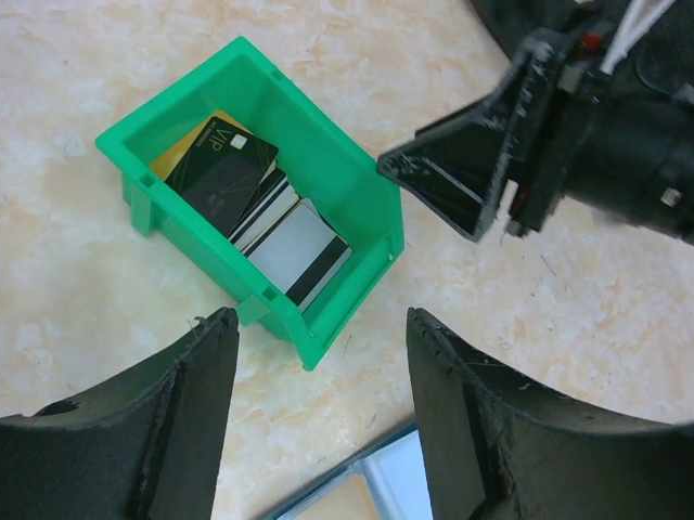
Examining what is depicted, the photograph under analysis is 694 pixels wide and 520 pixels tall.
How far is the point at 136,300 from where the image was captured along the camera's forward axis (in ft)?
0.97

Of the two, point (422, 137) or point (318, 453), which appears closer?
point (422, 137)

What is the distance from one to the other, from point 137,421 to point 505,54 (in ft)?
1.83

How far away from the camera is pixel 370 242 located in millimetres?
340

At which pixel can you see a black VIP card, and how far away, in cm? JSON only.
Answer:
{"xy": [223, 173], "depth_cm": 31.4}

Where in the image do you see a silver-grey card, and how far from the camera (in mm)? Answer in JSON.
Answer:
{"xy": [297, 249], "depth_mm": 338}

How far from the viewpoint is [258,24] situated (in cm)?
39.9

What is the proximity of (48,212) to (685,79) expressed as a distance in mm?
512

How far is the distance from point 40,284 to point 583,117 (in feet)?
1.00

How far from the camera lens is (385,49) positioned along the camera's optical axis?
451mm

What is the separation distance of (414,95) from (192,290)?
0.918ft

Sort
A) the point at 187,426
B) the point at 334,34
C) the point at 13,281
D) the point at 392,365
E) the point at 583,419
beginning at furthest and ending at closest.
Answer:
1. the point at 334,34
2. the point at 392,365
3. the point at 13,281
4. the point at 187,426
5. the point at 583,419

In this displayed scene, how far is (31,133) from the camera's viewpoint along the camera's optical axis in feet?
0.98

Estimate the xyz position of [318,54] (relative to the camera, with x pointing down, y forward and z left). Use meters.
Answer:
(-0.183, 0.416, 0.026)

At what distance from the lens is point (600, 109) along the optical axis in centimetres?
20.6

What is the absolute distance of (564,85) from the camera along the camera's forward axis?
0.19 m

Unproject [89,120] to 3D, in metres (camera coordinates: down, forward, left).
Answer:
(-0.098, 0.317, 0.181)

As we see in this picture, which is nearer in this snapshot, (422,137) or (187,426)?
(187,426)

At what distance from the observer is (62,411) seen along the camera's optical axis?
0.225ft
